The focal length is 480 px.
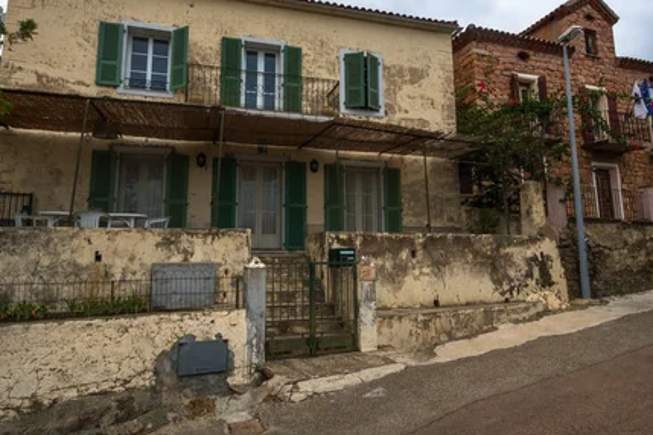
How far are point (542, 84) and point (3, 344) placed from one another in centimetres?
1477

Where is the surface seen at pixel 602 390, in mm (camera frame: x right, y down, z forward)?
(3071, 1913, 5538)

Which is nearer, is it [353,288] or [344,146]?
[353,288]

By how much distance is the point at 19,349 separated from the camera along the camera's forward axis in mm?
5139

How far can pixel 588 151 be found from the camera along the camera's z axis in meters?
15.1

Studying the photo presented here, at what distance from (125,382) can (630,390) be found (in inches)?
221

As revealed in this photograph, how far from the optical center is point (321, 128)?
9.48m

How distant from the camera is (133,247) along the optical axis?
21.7 ft

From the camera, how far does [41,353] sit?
521cm

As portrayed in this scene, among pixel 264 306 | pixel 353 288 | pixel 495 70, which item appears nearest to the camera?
pixel 264 306

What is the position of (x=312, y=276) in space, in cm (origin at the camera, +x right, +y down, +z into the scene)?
(-20, 84, 703)

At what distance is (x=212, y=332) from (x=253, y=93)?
640 centimetres

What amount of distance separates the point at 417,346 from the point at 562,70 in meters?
11.5

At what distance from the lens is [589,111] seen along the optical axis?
44.7 feet

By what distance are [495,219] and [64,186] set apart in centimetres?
965

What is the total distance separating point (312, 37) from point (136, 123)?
471 cm

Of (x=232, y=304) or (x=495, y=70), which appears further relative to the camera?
(x=495, y=70)

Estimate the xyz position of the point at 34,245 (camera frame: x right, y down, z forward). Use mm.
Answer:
(-3780, 354, 6203)

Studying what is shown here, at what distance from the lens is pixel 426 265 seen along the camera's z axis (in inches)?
338

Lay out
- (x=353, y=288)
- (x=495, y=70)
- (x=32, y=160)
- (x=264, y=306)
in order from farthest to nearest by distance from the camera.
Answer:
(x=495, y=70) → (x=32, y=160) → (x=353, y=288) → (x=264, y=306)

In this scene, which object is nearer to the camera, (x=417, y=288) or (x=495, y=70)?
(x=417, y=288)

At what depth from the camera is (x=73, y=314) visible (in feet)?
19.8

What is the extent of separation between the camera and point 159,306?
21.1 ft
